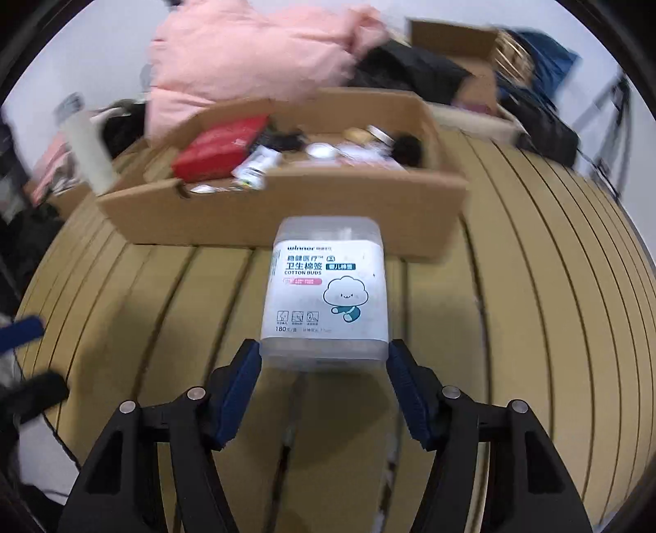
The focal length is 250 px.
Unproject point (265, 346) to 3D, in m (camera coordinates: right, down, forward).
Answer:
(-0.027, 0.032, 0.111)

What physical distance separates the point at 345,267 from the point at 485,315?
106mm

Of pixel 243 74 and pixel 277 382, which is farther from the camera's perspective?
pixel 243 74

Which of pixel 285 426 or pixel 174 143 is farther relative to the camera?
pixel 174 143

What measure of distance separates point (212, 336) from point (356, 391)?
0.323 feet

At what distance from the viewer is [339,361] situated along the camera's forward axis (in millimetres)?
111

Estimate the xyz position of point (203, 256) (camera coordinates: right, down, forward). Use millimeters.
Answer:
(-101, -18, 194)

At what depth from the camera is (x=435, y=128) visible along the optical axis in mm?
171

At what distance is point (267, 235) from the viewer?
177 millimetres

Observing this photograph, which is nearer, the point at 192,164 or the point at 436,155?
the point at 436,155

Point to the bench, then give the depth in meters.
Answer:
(533, 287), 0.151 meters

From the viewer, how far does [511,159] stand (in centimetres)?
26.4

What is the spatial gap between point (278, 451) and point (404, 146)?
275 millimetres

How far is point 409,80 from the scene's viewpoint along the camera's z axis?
0.966 feet

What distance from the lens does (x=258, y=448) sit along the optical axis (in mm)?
112

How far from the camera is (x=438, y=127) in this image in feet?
0.56

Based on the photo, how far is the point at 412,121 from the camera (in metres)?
0.25

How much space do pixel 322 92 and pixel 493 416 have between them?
0.34 meters
